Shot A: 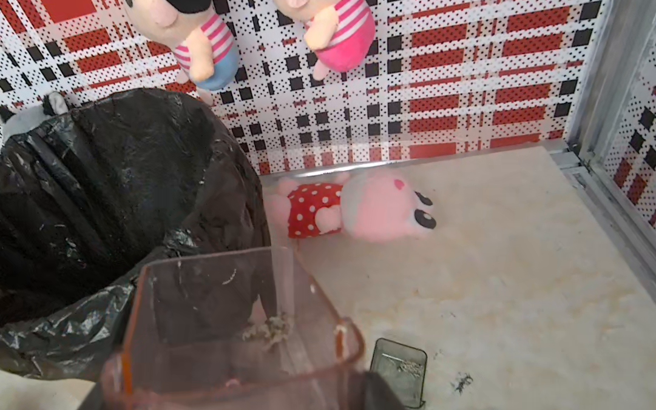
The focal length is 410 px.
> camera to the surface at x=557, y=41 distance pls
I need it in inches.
23.9 in
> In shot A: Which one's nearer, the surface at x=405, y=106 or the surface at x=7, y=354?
the surface at x=7, y=354
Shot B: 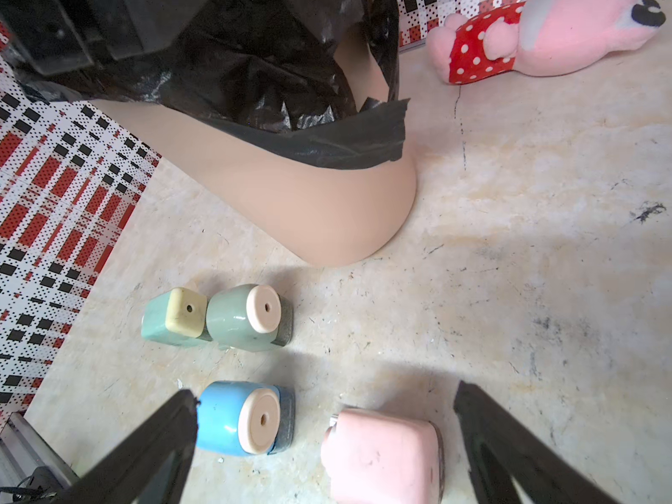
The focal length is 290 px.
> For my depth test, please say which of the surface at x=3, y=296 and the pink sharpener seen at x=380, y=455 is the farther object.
the surface at x=3, y=296
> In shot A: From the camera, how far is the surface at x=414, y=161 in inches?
28.0 in
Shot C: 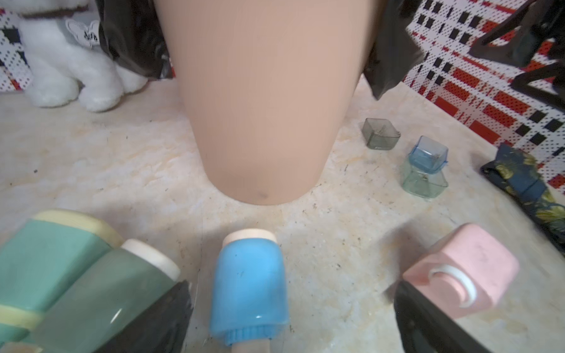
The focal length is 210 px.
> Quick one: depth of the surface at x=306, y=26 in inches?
5.3 in
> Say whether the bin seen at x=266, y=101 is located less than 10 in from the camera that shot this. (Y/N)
Y
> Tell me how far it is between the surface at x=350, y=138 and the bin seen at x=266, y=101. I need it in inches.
10.9 in
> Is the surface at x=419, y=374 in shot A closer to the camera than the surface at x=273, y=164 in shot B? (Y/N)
N
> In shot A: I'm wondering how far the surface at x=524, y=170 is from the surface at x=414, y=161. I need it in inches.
5.8 in
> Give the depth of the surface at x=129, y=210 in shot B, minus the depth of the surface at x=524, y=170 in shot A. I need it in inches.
3.8 in
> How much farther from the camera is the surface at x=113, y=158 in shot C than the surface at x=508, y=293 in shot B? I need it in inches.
1.6 in
